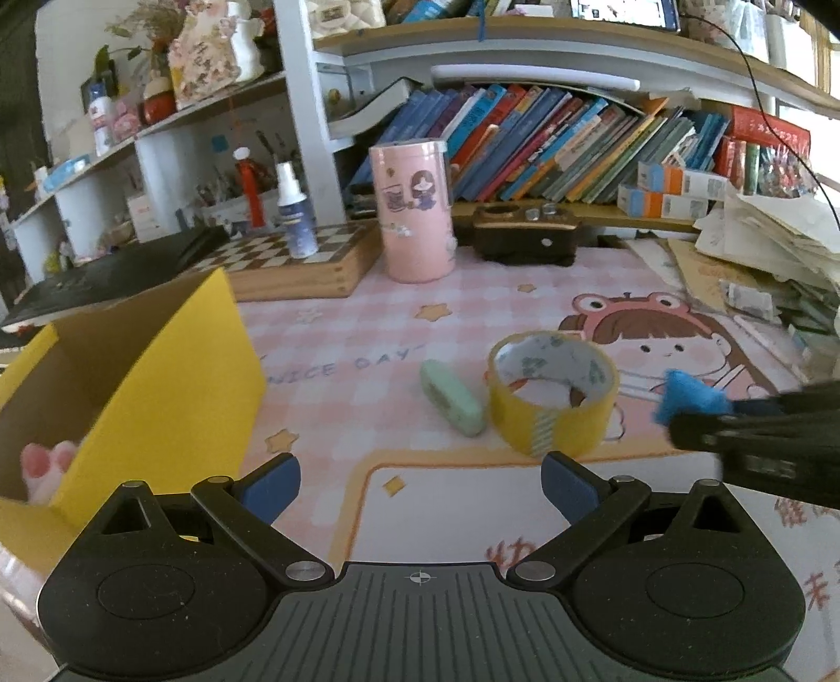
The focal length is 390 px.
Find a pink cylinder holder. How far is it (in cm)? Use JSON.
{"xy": [409, 171], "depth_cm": 37.4}
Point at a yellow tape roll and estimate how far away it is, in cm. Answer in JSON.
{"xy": [535, 429], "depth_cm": 22.2}
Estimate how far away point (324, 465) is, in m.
0.25
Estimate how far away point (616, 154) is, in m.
0.48
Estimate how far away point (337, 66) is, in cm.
48.5
